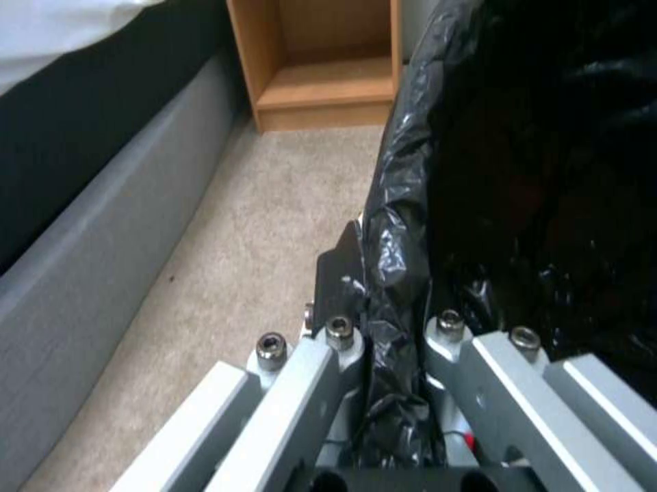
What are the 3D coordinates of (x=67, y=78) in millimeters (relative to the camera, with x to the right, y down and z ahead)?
(-370, -183, 466)

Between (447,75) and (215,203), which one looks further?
(215,203)

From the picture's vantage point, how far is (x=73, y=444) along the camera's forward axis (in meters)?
0.473

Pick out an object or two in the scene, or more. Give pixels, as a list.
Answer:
- black liner (397, 286)

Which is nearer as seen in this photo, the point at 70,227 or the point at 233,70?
the point at 70,227

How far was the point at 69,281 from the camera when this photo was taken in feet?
1.538

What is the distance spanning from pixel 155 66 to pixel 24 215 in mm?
307

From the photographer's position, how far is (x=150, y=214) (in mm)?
618

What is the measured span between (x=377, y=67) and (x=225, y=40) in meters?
0.413

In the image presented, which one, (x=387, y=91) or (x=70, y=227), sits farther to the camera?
(x=387, y=91)

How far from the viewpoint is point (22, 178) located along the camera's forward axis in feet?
1.398

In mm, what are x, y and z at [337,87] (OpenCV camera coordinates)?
(28, -331, 899)

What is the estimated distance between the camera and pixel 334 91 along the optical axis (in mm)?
887

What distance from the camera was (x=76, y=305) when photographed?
0.483 meters

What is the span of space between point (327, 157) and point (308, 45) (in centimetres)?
42.6

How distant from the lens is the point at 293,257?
62.9 cm

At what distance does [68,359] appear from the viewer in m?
0.479

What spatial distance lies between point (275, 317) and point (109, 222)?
0.290 metres
